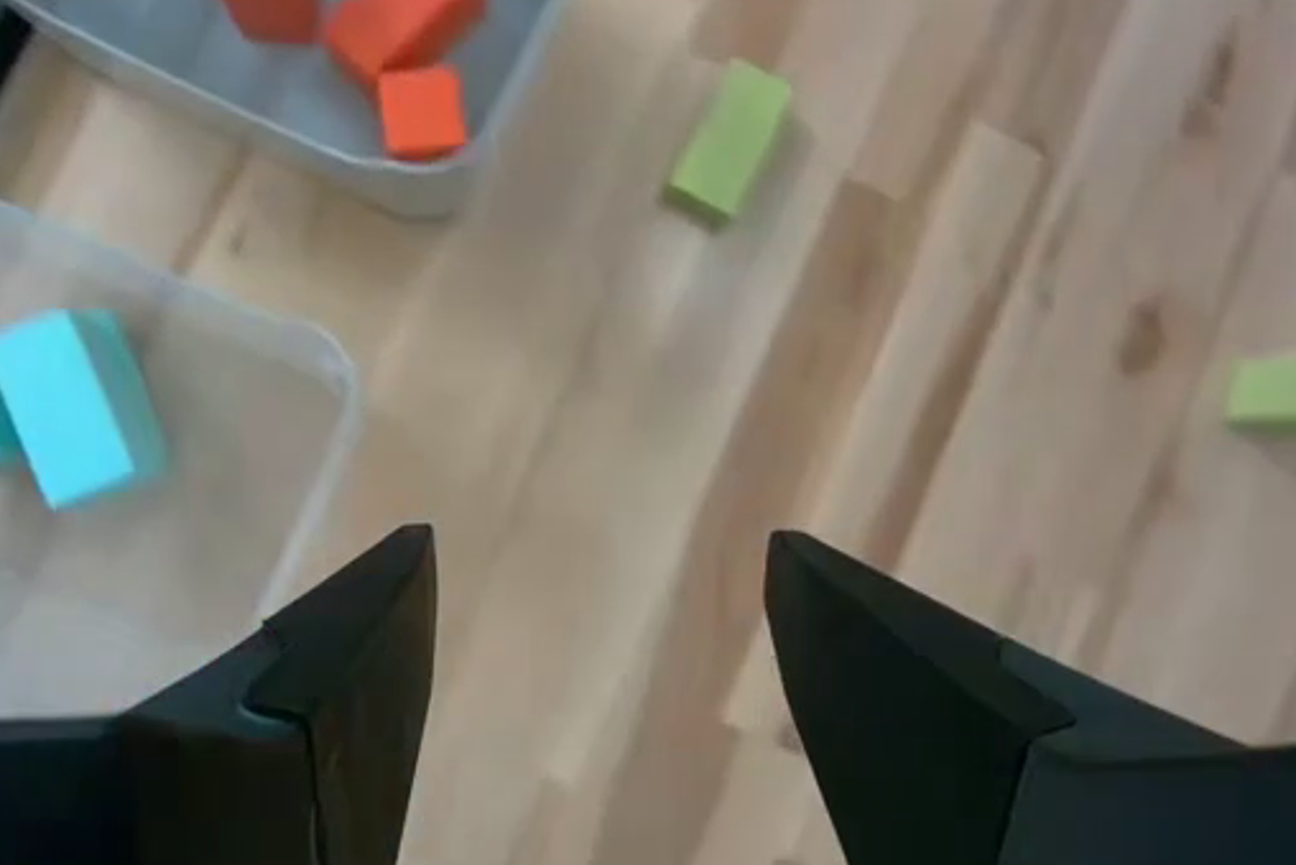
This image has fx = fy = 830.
The breadth of the lime green bar at [725, 156] is about 30 mm.
The longest side of the lime green bar at [725, 156] is approximately 61 mm.
The segment joining the lime green bar at [725, 156] and the small red-orange cube at [419, 93] has a length of 122 mm.
